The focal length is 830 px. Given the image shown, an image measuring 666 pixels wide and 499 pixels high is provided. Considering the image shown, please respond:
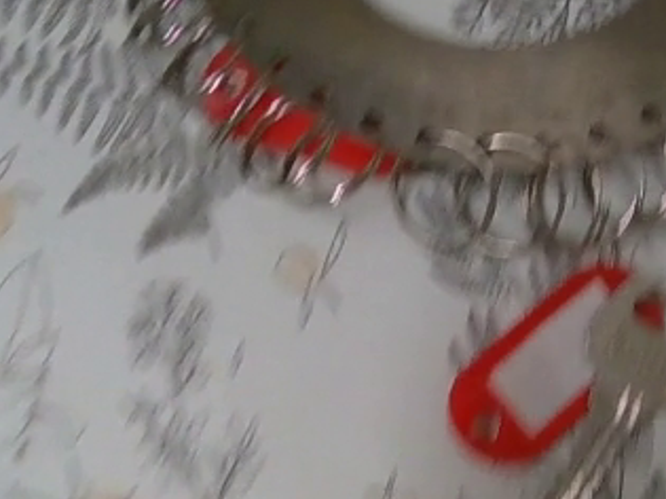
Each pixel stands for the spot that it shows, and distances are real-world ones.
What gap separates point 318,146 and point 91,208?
4.9cm

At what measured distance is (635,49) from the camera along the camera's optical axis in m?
0.168

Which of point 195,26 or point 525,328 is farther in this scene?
point 195,26

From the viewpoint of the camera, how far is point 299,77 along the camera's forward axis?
18.1 cm

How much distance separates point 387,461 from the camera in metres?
0.160

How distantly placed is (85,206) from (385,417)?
7.7 centimetres

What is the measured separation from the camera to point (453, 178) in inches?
6.73

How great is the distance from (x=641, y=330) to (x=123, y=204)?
0.361 feet

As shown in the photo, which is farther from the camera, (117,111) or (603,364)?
(117,111)

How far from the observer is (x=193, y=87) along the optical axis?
0.185m

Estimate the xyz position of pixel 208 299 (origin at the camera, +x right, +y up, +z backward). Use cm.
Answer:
(-2.5, -1.0, -17.3)

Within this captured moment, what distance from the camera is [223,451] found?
0.165 metres

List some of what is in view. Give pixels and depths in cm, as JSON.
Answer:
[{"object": "red key", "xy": [569, 383], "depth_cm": 15.7}]

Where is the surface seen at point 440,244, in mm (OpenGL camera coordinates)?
(22, 1, -168)

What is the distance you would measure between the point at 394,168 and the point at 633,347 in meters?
0.061

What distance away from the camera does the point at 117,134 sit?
0.606 feet

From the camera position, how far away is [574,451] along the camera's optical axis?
15.5 cm
